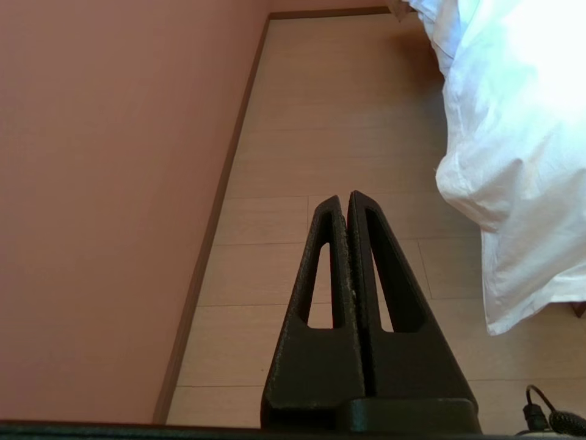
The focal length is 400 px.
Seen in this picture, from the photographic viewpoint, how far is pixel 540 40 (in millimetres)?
592

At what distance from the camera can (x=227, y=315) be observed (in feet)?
3.092

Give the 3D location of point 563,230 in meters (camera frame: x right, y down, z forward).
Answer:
(0.361, 0.014, 0.515)

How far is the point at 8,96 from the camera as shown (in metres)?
0.447

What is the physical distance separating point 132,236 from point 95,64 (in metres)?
0.278

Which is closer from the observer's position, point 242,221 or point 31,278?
point 31,278

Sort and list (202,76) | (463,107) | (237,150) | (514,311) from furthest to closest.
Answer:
1. (237,150)
2. (202,76)
3. (463,107)
4. (514,311)

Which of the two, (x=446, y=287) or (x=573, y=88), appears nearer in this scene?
(x=573, y=88)

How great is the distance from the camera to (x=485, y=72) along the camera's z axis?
66.5cm

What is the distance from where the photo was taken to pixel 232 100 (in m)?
1.428

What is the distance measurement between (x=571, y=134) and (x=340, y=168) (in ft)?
2.772

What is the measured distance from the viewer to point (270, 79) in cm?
187.3

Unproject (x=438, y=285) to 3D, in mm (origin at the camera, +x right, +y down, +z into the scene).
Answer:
(350, 158, 941)

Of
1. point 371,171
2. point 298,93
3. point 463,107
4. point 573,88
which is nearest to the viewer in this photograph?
point 573,88

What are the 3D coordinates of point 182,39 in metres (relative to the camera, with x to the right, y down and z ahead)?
(-0.264, -0.434, 0.978)

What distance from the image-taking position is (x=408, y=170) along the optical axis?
1285 mm

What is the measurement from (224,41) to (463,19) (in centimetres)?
81.4

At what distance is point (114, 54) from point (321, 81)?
1.278 meters

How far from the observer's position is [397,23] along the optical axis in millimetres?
2301

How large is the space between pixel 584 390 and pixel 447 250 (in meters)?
0.409

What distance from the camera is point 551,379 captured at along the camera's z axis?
75.1 centimetres

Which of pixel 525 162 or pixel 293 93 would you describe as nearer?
pixel 525 162

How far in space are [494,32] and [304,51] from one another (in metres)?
1.556
